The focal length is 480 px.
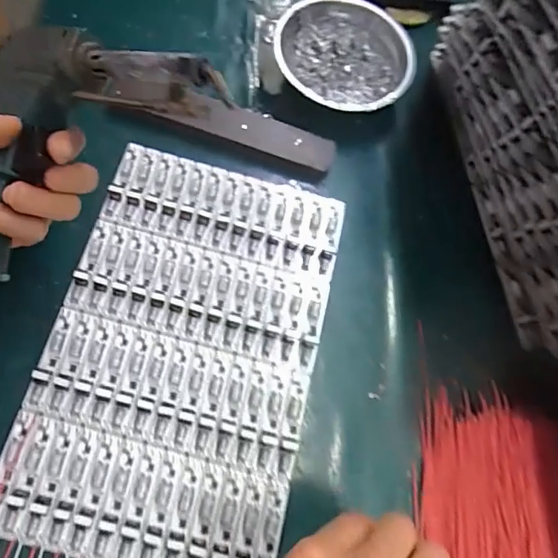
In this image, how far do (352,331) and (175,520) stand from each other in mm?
185

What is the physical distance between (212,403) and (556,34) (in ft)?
1.114

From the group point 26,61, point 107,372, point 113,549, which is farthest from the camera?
point 107,372

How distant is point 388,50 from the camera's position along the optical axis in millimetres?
451

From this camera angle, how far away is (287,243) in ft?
1.284

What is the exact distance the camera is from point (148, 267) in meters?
0.372

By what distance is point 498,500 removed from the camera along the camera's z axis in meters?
0.362

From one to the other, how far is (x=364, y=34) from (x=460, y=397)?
33.4 cm

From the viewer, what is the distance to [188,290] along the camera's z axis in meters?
0.373

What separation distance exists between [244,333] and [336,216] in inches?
5.07

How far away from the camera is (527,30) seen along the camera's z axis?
32.6 centimetres

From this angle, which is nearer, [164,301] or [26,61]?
[26,61]

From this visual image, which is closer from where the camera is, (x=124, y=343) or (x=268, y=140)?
(x=124, y=343)

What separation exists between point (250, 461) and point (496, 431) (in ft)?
0.589

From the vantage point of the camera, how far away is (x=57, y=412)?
331 millimetres

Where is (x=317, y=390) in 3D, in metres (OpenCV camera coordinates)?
(0.026, 0.082, 0.371)

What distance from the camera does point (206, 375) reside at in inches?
13.96

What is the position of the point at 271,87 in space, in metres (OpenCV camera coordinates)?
(-0.010, -0.179, 0.435)

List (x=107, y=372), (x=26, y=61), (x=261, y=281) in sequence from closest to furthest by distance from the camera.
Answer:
1. (x=26, y=61)
2. (x=107, y=372)
3. (x=261, y=281)

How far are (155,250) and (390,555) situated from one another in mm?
255

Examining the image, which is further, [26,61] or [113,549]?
[113,549]

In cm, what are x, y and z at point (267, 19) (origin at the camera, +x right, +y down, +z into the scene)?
(-1.4, -25.8, 46.0)

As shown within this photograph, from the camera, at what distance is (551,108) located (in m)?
0.344
